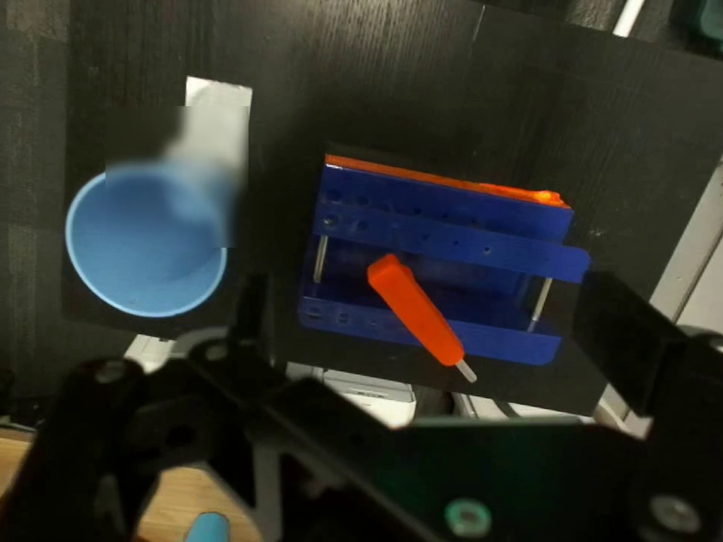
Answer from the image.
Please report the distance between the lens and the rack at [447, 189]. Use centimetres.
40.4 cm from the camera.
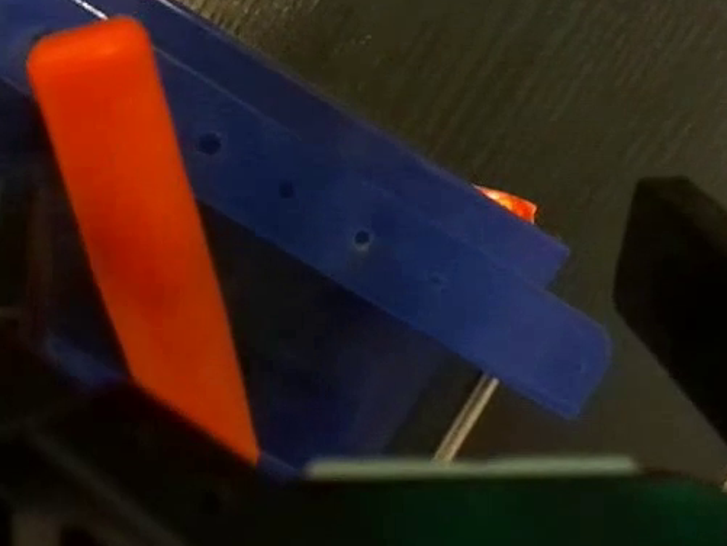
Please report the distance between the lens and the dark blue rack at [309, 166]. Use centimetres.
24.7 cm from the camera.
